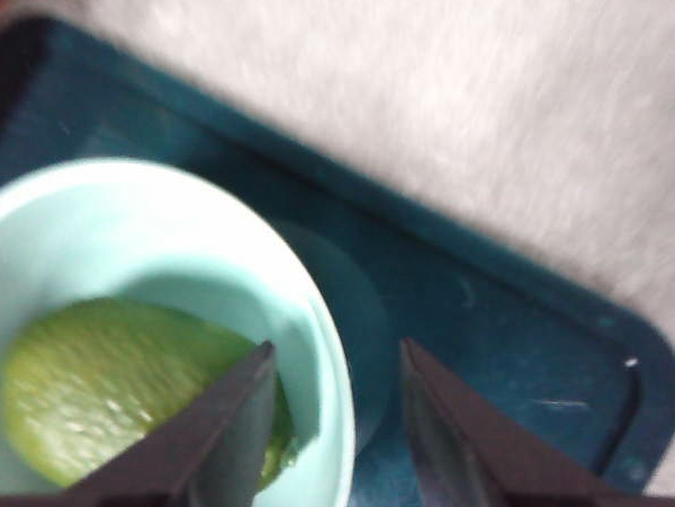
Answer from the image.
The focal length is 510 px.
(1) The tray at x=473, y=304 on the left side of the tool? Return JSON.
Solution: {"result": false}
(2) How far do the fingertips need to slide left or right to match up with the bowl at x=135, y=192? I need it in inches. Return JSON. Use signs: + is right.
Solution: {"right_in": -2.0}
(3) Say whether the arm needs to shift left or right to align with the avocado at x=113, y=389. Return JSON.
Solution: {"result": "left"}
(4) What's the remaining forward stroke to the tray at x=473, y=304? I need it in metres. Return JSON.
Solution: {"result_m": 0.038}
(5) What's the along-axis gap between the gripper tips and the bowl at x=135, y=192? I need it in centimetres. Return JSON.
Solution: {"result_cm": 2.1}
